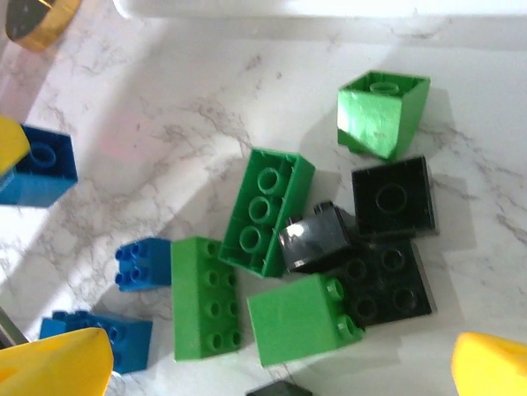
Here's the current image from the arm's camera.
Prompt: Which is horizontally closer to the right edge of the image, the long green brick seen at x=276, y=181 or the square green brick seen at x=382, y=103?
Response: the square green brick

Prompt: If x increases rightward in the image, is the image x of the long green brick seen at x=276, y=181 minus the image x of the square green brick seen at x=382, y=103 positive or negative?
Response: negative

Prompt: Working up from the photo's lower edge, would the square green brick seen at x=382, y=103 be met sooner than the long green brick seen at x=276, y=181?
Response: no

